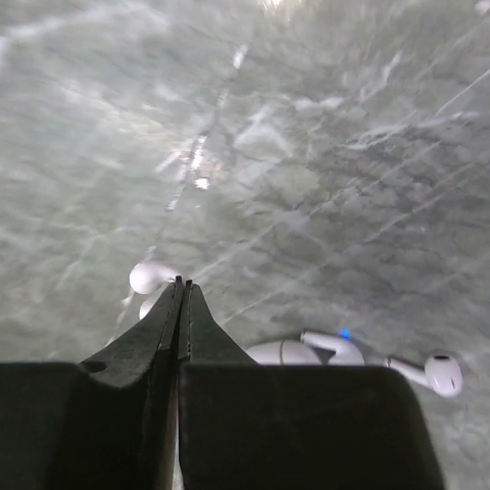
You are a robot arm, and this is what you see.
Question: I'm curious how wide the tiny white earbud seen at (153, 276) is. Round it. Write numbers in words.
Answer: one centimetre

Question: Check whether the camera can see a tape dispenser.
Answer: no

